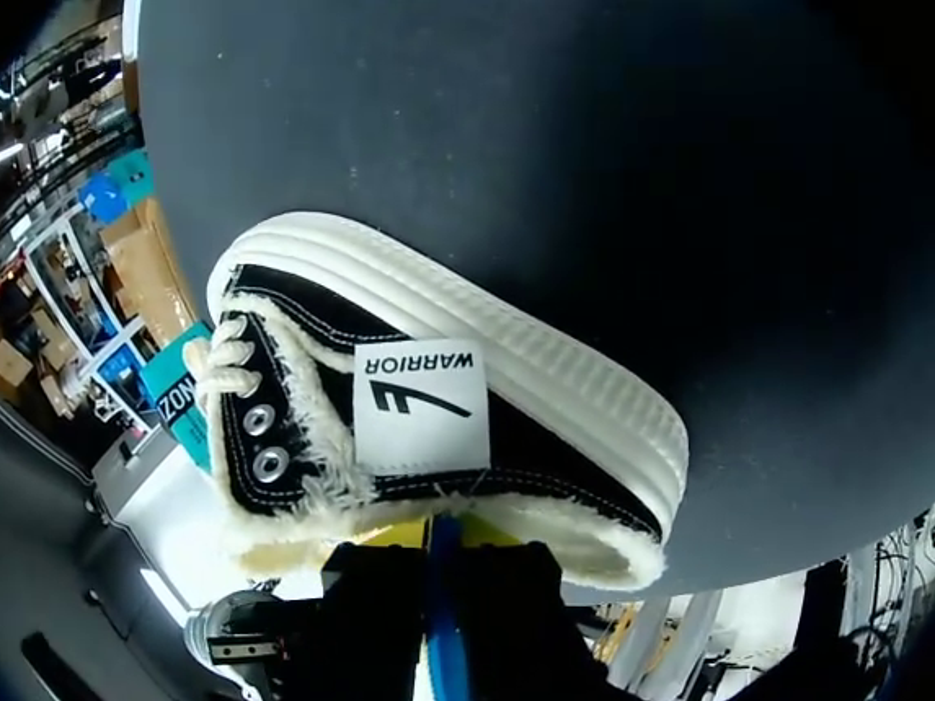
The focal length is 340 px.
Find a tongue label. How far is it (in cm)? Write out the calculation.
Pixel: (420, 392)
Edges: (355, 410), (487, 403)
Size in the image = sqrt((487 - 355)^2 + (410 - 403)^2) = 132 px
Physical size: about 3.6 cm
Distance from the camera = focal length * physical size / size in the image = 340 * 3.6 / 132 = 9.3 cm
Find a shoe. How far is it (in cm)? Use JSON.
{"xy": [583, 478], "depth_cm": 8.5}
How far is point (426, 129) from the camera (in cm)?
8.4
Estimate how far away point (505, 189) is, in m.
0.086
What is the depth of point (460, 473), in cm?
8.7
